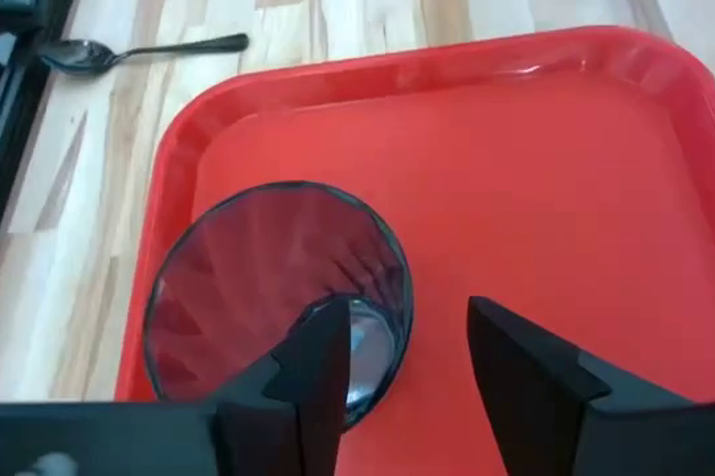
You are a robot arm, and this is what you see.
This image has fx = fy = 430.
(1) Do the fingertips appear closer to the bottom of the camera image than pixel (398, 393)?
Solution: no
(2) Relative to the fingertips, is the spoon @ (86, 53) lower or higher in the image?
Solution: higher
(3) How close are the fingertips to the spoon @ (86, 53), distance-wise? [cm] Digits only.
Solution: 39.5
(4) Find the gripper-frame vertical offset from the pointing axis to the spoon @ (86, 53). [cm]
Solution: up 8.3
